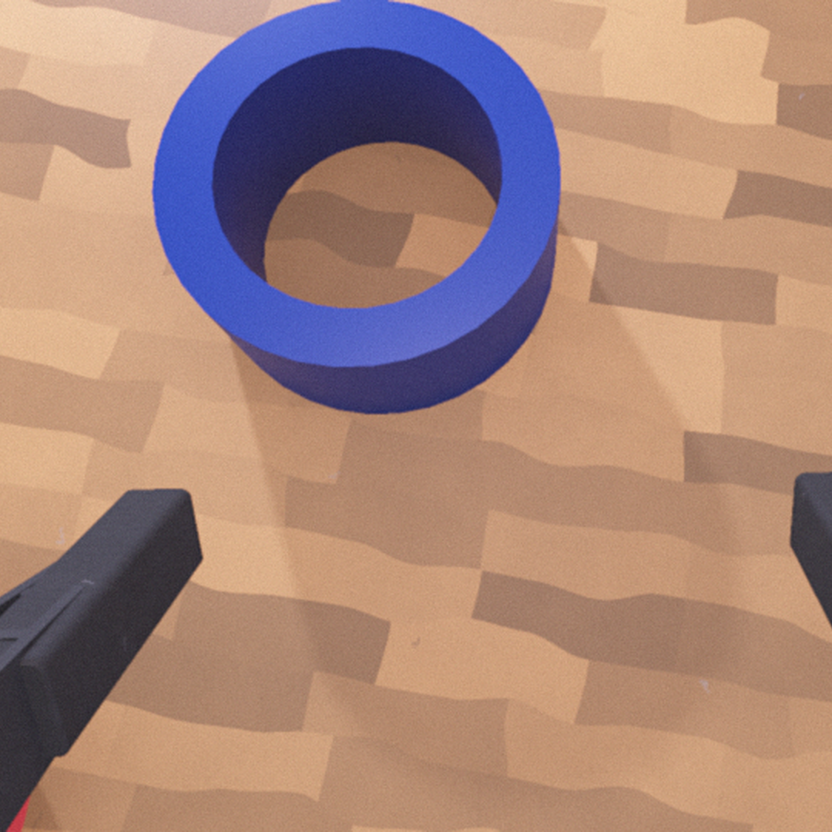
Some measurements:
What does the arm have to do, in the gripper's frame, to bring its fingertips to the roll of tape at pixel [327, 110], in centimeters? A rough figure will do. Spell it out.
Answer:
Six centimetres left, five centimetres up, sixteen centimetres forward
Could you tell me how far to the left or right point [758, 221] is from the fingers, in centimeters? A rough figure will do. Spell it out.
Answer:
Eight centimetres right
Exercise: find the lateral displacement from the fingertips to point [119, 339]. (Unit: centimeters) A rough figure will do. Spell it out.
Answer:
Twelve centimetres left
